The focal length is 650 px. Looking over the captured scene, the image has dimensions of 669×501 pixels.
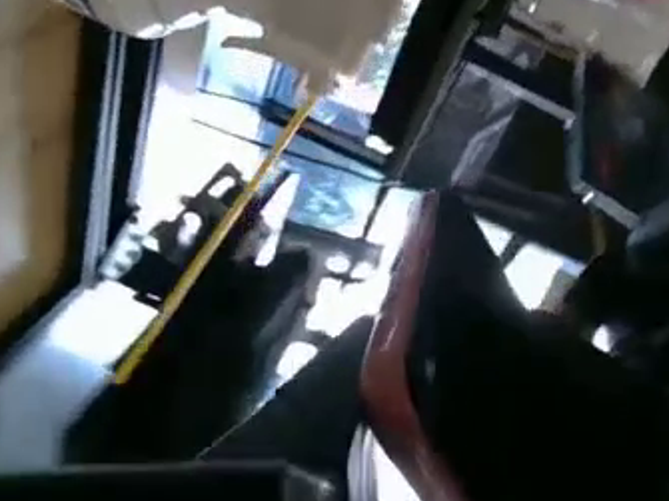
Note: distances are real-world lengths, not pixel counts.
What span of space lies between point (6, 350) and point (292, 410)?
0.52 metres

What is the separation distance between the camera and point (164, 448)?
3.540ft

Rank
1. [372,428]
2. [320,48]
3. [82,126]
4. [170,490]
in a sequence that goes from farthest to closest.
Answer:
[82,126], [320,48], [372,428], [170,490]

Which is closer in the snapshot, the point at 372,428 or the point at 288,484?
the point at 288,484

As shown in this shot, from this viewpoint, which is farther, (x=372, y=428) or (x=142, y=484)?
(x=372, y=428)

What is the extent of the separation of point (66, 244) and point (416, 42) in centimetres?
47.0

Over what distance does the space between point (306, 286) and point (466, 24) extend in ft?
2.61

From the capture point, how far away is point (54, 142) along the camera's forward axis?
1.488 ft

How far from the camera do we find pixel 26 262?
1.604 feet

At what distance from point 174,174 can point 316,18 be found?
0.49m

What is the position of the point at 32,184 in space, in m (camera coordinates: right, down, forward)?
(-0.200, -0.045, 0.452)

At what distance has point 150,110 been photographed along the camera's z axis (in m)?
0.54

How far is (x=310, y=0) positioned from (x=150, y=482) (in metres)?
0.17

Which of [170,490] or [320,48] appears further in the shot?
[320,48]

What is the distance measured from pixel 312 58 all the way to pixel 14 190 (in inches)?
12.62

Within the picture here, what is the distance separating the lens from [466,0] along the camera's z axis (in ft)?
2.30

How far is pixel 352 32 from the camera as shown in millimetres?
183

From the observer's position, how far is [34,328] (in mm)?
552

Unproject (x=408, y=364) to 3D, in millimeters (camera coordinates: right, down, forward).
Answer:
(9, 14, 78)

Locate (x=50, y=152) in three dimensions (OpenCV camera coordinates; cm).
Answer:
(-18.9, -6.6, 45.4)

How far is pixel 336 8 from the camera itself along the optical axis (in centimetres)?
18.2

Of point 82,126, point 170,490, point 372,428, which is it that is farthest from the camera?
point 82,126

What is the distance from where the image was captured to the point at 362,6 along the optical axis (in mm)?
182
